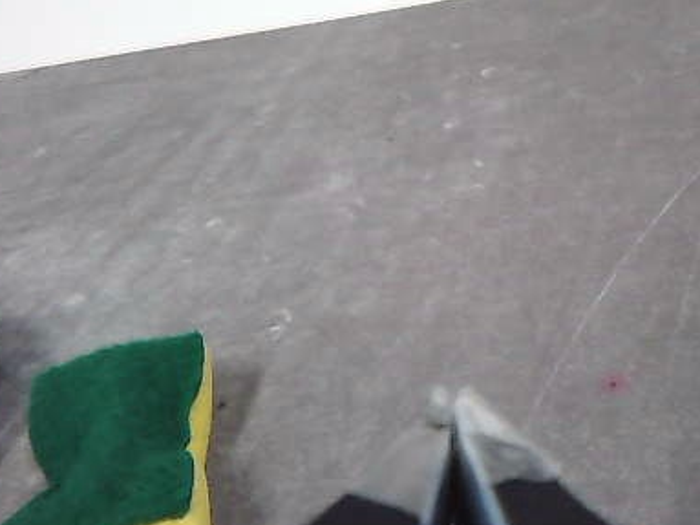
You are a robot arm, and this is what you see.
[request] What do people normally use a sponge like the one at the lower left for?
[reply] It is normally used for scrubbing and wiping dishes or surfaces clean.
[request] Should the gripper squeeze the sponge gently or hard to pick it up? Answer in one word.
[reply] Gently
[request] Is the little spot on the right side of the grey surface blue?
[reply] No, it's reddish pink.
[request] How far away from the viewer does the surface at column 684, row 408 sit? Give it in inches.
[reply] 10.8 in
